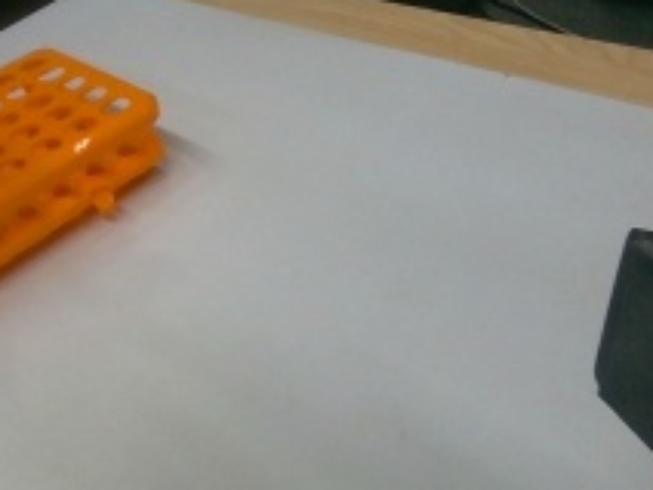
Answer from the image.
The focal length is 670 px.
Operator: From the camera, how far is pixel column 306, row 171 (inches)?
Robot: 14.6 in
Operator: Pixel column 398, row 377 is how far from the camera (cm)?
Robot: 27.3 cm
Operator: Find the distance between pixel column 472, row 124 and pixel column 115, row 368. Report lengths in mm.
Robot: 237 mm
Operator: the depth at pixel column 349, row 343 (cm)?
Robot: 28.6 cm
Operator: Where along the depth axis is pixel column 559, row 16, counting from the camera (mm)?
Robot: 1746 mm
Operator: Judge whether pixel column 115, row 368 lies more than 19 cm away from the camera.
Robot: yes
